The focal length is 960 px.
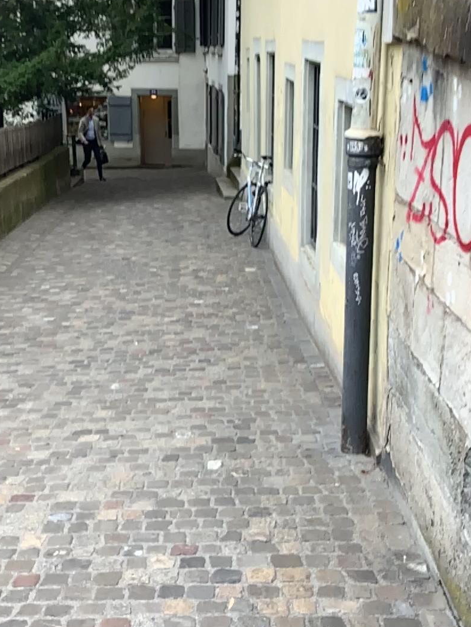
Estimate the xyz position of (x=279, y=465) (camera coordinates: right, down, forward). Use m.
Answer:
(0.19, 0.65, 4.09)

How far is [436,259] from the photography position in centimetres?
321

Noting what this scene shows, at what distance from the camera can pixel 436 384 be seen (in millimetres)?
3170

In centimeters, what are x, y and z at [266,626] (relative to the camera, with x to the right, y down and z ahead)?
(9, 93, 283)

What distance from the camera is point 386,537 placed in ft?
11.1

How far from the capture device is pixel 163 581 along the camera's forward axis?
10.2 feet

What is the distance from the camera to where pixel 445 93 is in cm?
309

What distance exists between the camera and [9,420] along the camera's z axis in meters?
4.78

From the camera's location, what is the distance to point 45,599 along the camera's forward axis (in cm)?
300

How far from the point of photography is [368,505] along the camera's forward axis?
3.68 metres

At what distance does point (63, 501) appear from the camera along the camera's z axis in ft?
12.4
